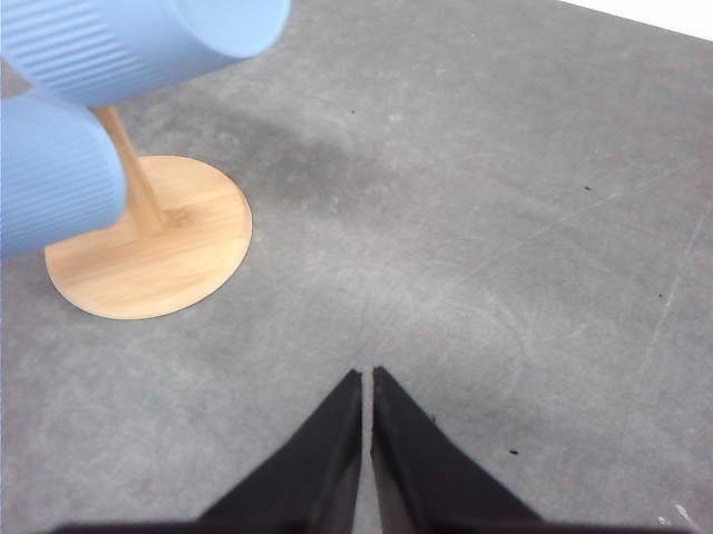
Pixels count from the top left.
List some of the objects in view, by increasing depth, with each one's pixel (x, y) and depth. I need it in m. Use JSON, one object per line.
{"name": "light blue cup", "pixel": [86, 52], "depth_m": 0.186}
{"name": "light blue cup", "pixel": [62, 177], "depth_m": 0.210}

